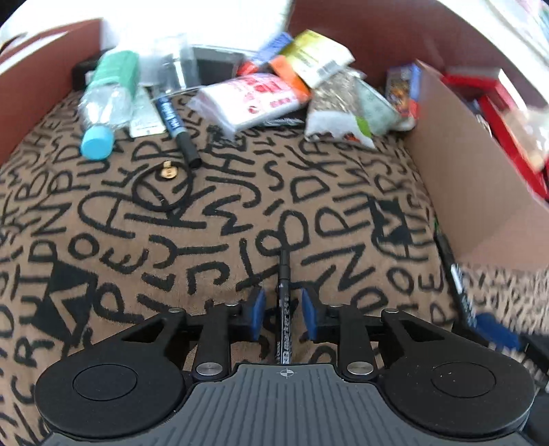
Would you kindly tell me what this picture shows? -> A black gripper is positioned around a thin dark stick-like item on a brown, zebra-patterned surface, with a small bottle, colourful packets, a looped dark band and a cardboard box around it.
Tell me which of the thin black pen at (284, 302) and the spot at (254, 100) sits nearer to the lens. -> the thin black pen
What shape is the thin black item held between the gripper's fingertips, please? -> Long, thin and straight
What is the depth value of the bottle at (103, 103)? -> 6.7 inches
How far apart, point to point, are the spot at (254, 100) and pixel (224, 103)? -> 1.3 inches
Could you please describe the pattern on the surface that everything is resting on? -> It has dark, wavy zebra-like stripes over a brown background.
